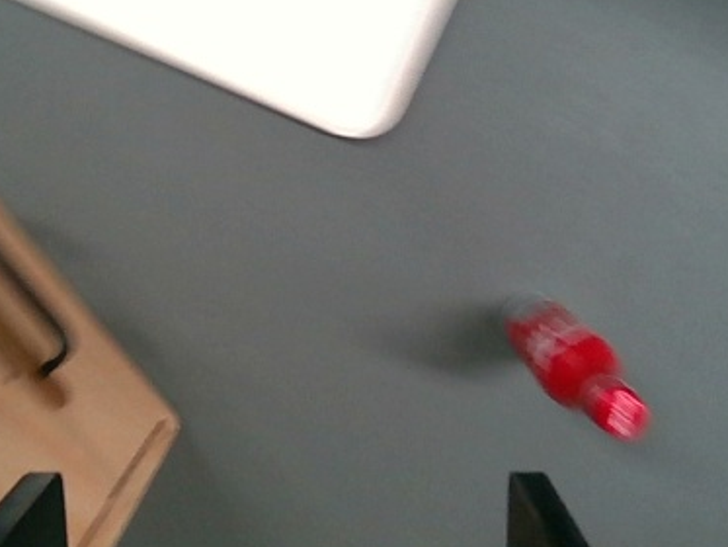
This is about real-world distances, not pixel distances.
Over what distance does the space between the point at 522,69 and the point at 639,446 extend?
0.321 meters

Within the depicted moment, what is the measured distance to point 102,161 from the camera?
575 mm

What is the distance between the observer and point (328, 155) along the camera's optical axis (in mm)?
580

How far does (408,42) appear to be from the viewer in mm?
564

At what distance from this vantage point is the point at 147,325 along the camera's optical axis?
60.2 cm

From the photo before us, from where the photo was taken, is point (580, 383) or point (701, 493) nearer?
point (580, 383)

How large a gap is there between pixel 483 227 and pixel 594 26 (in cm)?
17.4

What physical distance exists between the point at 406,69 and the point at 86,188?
0.266 metres

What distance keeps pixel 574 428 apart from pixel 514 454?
53mm

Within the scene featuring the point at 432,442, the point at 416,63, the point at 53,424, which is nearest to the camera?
the point at 53,424

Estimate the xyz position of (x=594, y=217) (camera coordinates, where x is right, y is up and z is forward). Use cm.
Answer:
(18.0, 4.4, 59.7)

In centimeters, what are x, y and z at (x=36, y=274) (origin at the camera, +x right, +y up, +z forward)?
(-25.3, -0.1, 56.7)

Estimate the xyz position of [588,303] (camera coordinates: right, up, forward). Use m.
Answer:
(0.178, -0.023, 0.610)

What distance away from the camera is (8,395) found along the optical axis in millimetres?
431

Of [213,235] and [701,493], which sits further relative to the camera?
[701,493]

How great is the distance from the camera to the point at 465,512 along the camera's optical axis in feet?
2.102

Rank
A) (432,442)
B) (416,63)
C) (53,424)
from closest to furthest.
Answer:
(53,424)
(416,63)
(432,442)

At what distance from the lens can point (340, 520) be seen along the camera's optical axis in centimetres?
63.8

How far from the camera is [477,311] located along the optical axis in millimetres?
608

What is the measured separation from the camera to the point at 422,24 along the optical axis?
56.1 cm

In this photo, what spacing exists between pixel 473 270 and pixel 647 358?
6.27 inches

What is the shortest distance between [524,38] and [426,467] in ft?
1.152

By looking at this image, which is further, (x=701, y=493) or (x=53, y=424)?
(x=701, y=493)
